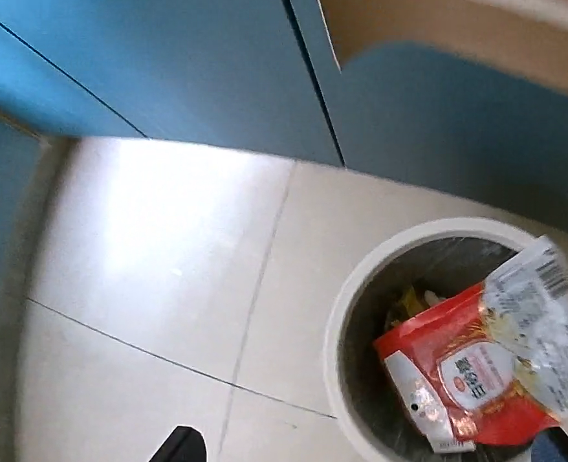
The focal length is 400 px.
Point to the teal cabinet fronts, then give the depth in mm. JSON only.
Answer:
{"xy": [137, 23], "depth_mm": 305}

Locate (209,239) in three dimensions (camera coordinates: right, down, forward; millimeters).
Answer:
(-130, 11, 681)

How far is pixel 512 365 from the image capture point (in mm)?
273

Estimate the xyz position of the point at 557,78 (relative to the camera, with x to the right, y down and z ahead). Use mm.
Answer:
(139, -92, 167)

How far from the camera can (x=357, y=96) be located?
1.149 ft

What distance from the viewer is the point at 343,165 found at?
1.844 feet

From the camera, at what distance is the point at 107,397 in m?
0.690

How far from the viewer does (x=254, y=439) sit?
58.9 centimetres

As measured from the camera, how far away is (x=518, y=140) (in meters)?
0.313

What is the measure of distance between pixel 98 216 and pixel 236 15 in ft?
2.049

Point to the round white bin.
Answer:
(344, 366)

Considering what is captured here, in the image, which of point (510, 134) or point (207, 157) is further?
point (207, 157)

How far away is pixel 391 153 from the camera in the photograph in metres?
0.463

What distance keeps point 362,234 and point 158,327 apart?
0.396m

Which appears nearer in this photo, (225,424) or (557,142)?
(557,142)

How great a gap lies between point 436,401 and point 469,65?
0.280m

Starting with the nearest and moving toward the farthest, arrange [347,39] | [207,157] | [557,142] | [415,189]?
[347,39] → [557,142] → [415,189] → [207,157]

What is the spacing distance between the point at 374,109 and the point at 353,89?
0.118ft

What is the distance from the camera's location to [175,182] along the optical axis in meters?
0.724
